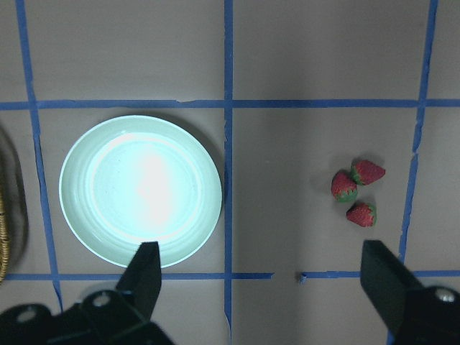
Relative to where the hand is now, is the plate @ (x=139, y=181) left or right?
left
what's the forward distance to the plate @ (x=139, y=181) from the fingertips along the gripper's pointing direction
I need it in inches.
10.3
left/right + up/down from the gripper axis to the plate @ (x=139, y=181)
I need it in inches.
5.5 left, 1.2 down
